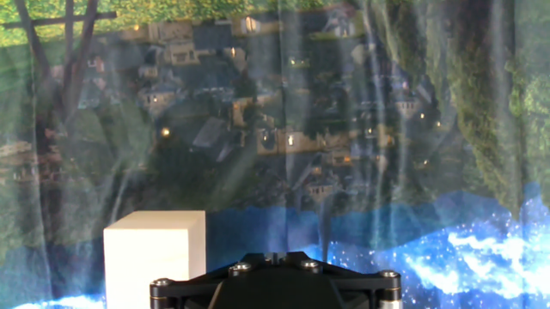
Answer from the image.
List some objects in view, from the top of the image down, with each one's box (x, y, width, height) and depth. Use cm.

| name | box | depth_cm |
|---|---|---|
| printed fabric curtain | [0, 0, 550, 308] | 32.2 |
| white block | [104, 211, 102, 98] | 27.6 |

